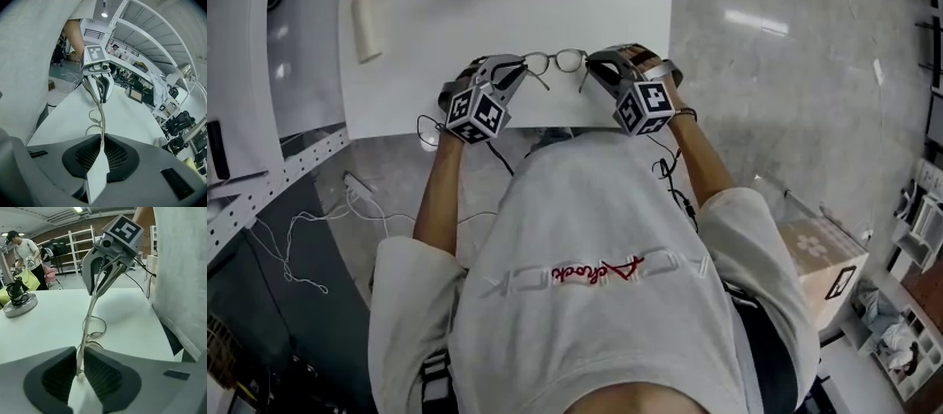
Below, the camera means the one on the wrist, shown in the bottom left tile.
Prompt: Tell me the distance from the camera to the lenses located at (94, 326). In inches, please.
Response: 8.6 in

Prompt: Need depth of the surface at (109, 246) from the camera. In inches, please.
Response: 7.0 in

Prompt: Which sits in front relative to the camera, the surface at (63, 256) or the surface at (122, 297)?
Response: the surface at (122, 297)

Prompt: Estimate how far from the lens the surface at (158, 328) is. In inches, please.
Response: 8.1 in

